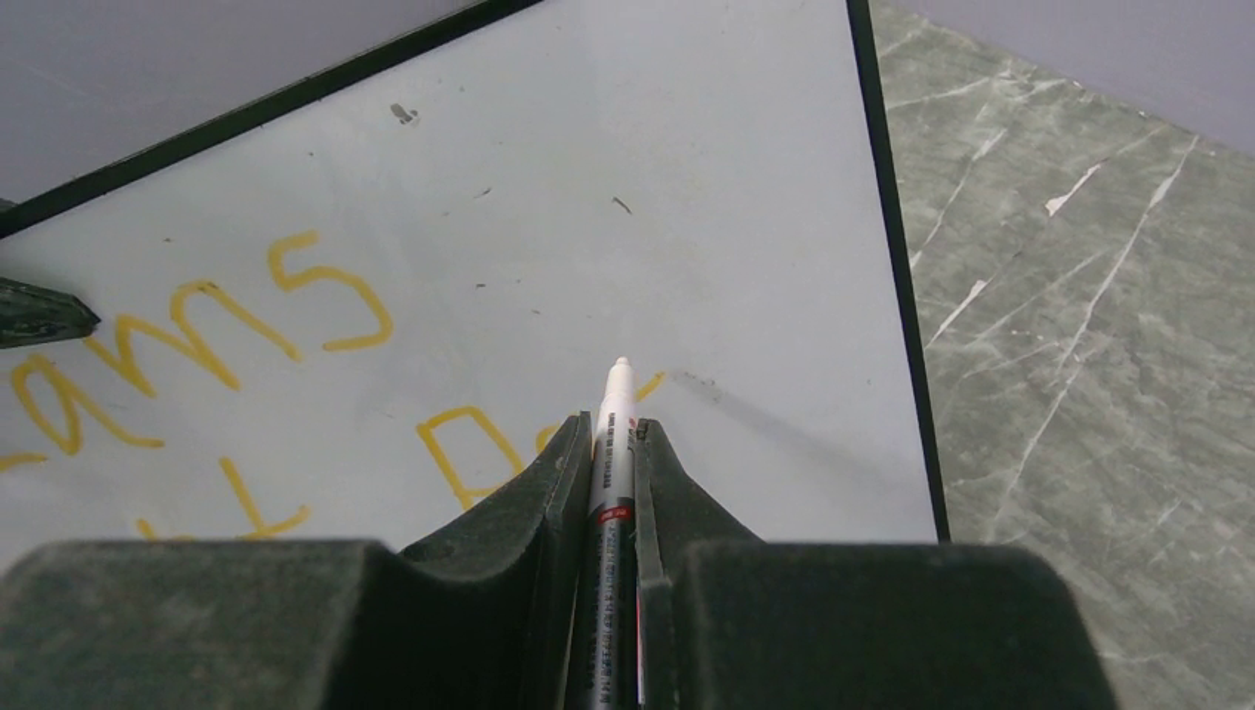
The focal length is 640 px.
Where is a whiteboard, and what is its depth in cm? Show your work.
Location: (582, 195)
Edge pixels: (51, 287), (892, 266)
Size in the image = √((892 − 51)² + (287 − 266)²) = 841 px
Physical size ≈ 25.1 cm
Depth = focal length × physical size ÷ size in the image = 640 × 25.1 ÷ 841 = 19.1 cm
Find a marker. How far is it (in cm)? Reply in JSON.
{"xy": [598, 676], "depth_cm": 7.8}
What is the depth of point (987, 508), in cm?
33.1
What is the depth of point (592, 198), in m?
0.189
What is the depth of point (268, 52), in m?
0.537
